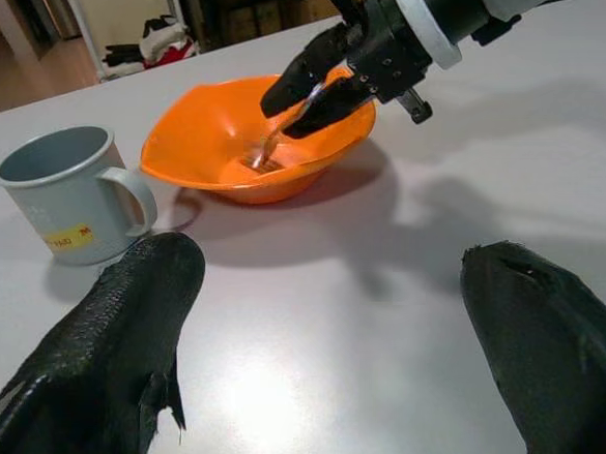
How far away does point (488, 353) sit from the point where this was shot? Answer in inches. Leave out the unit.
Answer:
3.6
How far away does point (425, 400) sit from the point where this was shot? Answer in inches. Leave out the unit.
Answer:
8.0
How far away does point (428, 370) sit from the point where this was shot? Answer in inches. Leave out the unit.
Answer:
8.4
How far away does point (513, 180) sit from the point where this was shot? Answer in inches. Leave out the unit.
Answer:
12.6
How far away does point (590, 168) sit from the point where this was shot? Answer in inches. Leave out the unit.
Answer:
12.5
